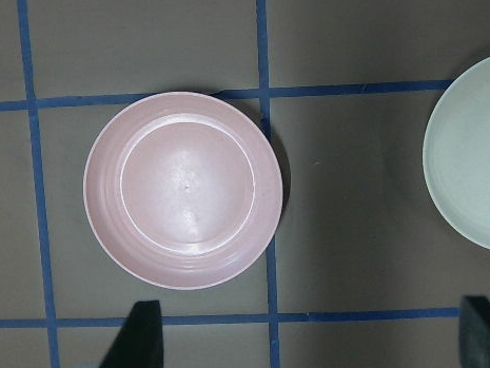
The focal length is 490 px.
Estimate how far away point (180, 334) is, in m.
0.532
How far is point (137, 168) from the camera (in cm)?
51.2
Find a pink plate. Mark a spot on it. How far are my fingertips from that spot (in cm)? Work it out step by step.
Where the fingertips would meet: at (307, 309), depth ≈ 16.0 cm
Pink plate: at (183, 185), depth ≈ 51.3 cm
Forward = object depth - fingertip depth = 51.3 - 16.0 = 35.3 cm
Right of the fingertips ≈ -10.2 cm
Down from the fingertips ≈ -0.4 cm
Total distance = √(forward² + right² + down²) = √(35.3² + (-10.2)² + (-0.4)²) = 36.7 cm
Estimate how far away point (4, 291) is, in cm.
53.4
